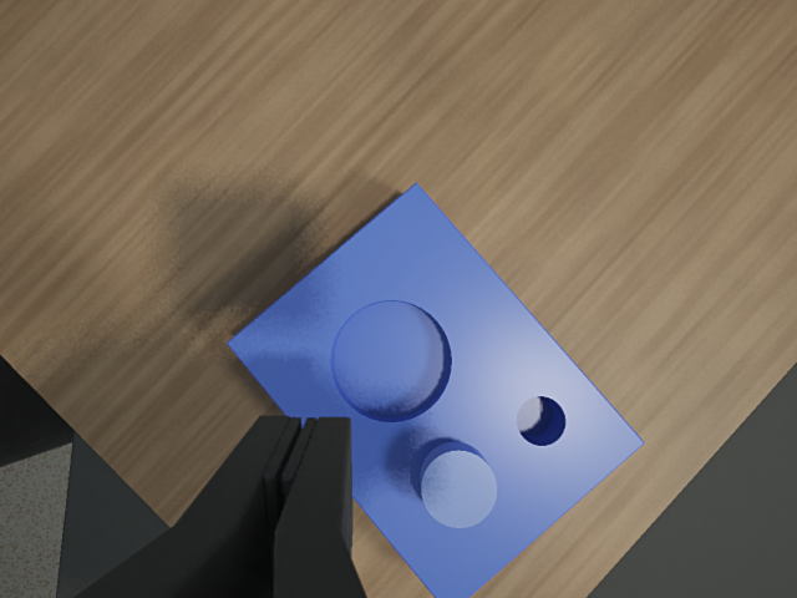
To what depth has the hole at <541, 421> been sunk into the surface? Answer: 12 millimeters
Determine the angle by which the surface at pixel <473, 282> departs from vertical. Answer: 90°
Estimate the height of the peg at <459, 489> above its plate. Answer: 9 millimeters
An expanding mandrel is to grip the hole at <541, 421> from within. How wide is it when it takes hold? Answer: 14 millimeters
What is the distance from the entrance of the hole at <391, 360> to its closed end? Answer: 6 millimeters
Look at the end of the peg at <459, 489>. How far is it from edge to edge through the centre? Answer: 20 millimeters
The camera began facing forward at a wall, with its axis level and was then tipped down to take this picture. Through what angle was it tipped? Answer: 86°
